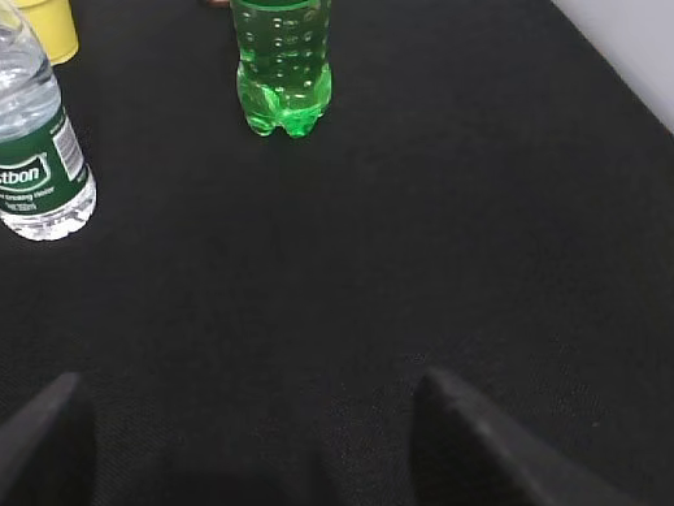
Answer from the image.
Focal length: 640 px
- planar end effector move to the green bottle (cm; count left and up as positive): -2.3, +3.6
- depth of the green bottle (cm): 37.6
